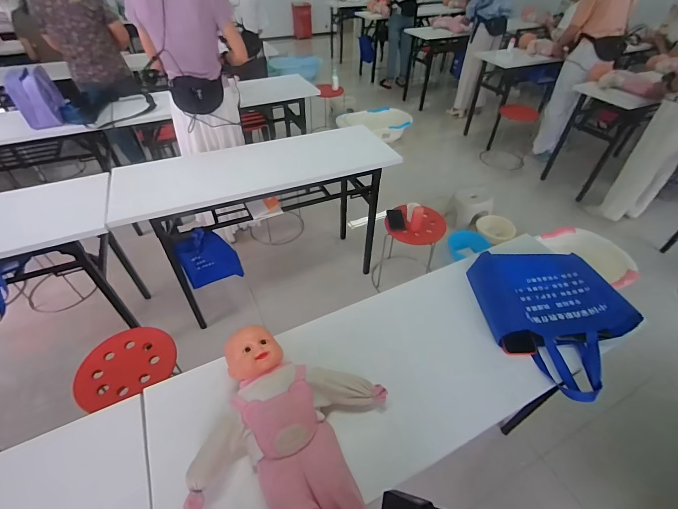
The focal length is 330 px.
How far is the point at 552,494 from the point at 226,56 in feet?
8.086

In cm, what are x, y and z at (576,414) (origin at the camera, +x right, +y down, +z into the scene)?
(96.7, 65.2, 133.8)

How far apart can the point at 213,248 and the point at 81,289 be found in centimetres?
99.7

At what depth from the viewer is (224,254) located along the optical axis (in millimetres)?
1470

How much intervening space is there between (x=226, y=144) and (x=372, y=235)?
927mm

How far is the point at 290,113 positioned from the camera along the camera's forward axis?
2.488 meters

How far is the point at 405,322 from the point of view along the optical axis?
0.922 meters

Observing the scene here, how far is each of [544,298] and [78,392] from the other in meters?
1.418

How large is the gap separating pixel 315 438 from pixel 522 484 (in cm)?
119.0

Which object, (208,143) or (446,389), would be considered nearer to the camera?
(446,389)

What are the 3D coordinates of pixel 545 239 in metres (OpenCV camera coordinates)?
(1.389, -0.100, 2.213)

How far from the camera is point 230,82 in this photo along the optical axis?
170.8cm

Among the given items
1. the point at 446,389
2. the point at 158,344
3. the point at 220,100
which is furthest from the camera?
the point at 220,100

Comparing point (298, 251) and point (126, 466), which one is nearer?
point (126, 466)

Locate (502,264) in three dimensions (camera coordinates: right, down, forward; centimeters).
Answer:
(44.2, 2.8, 89.1)

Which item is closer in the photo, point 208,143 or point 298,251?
point 208,143

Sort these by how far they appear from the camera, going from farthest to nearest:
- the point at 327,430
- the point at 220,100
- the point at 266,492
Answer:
the point at 220,100, the point at 327,430, the point at 266,492

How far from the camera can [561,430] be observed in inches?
52.31

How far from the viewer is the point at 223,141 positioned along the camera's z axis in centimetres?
173.5

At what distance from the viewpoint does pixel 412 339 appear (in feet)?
2.987

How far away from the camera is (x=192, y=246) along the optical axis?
1.387 m

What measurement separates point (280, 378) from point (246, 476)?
178 millimetres

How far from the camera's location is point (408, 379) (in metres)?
0.910
